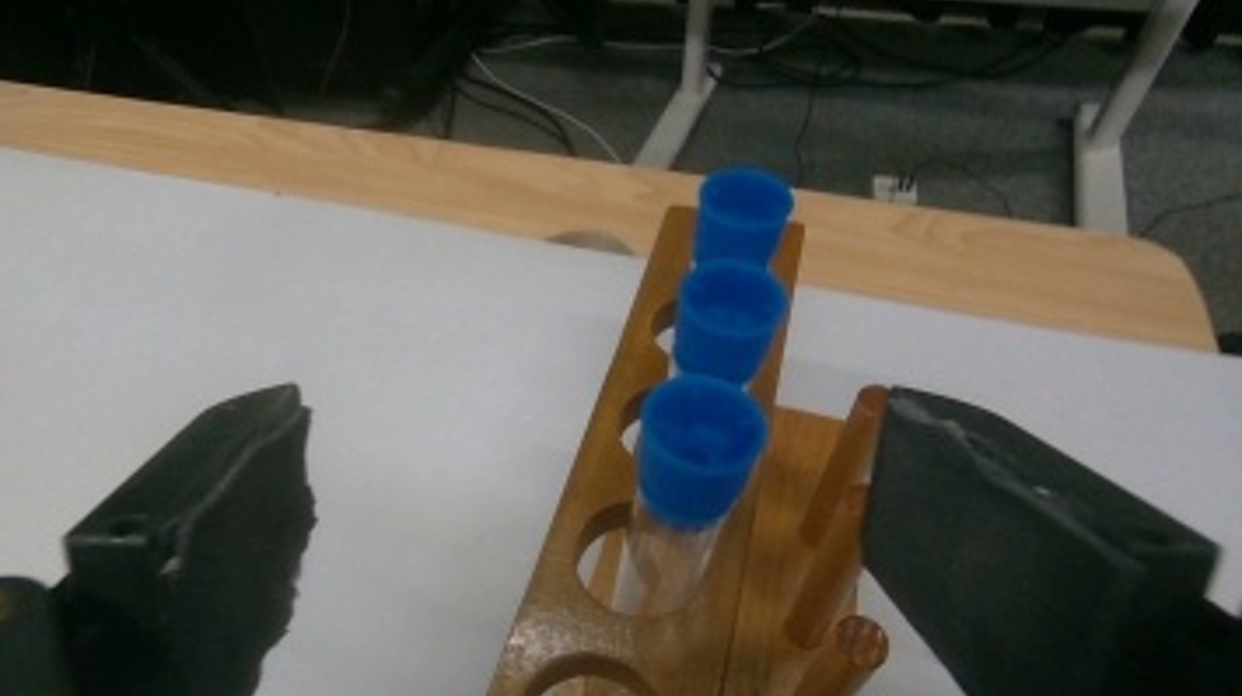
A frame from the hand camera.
- Where along the depth axis is the blue cap at pixel (704, 424), counting from the camera? (Unit: centimeters) Don't use digits.
- ten centimetres
